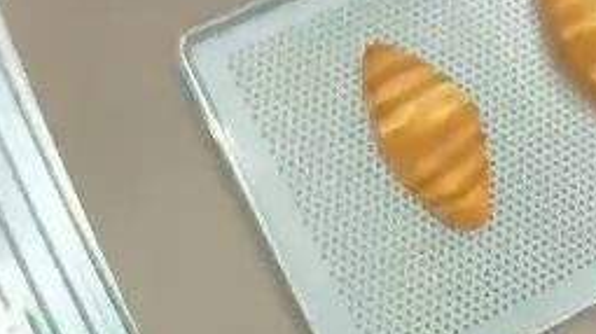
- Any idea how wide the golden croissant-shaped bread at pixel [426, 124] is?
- I'd estimate 7 cm.
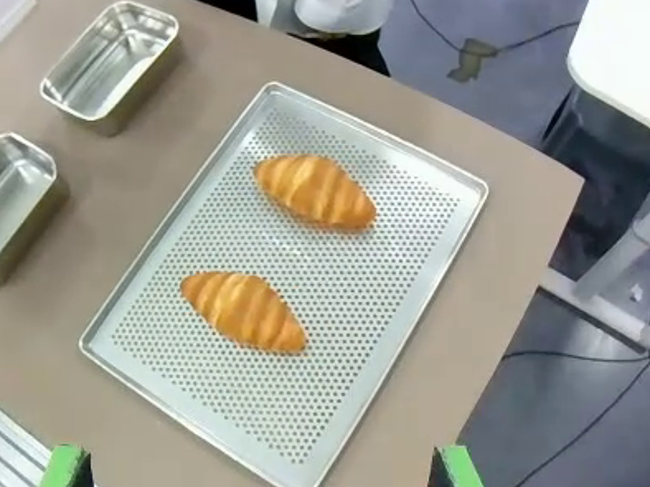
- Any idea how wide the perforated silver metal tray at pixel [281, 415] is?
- I'd estimate 31 cm.
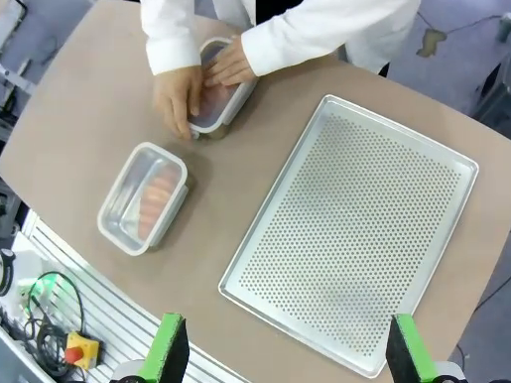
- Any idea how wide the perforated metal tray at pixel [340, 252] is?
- I'd estimate 31 cm.
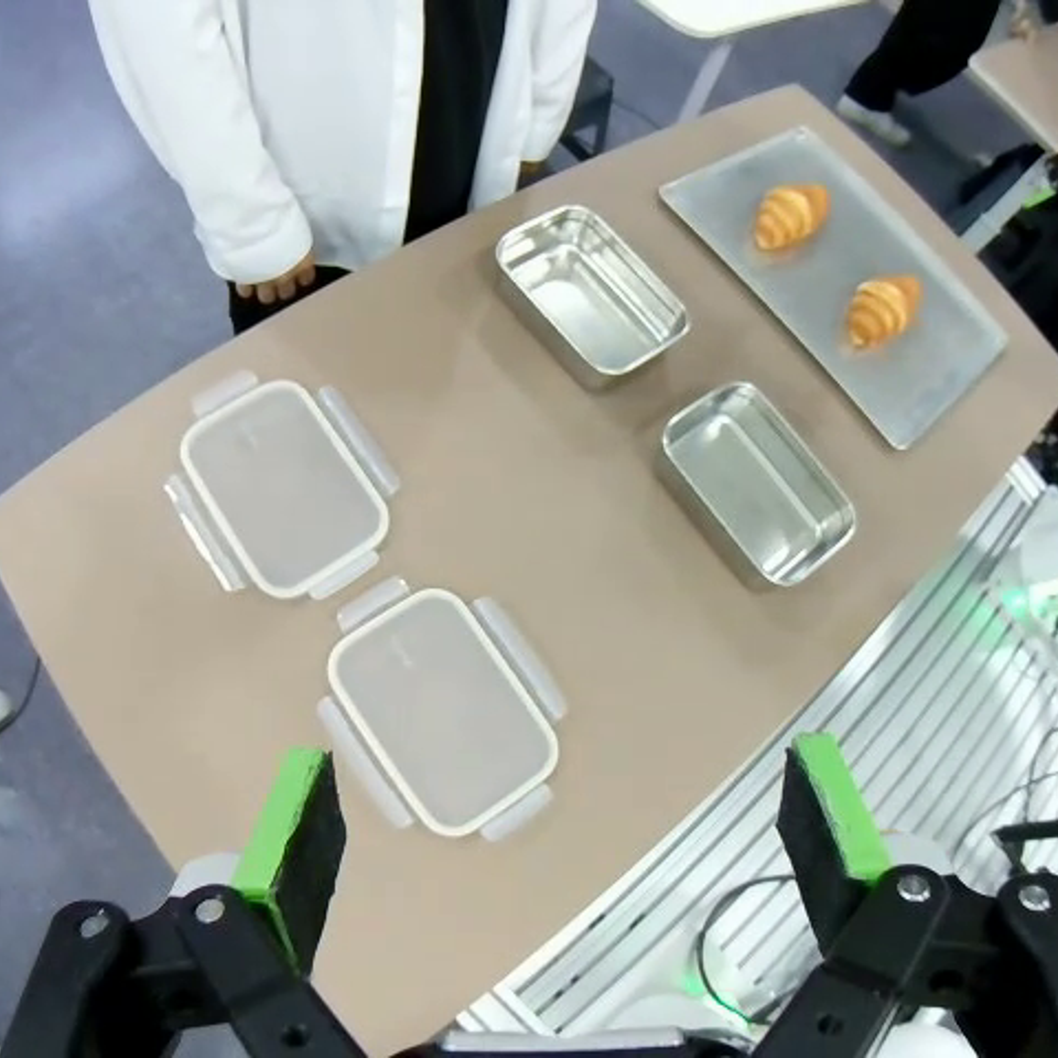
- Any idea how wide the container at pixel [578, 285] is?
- I'd estimate 19 cm.
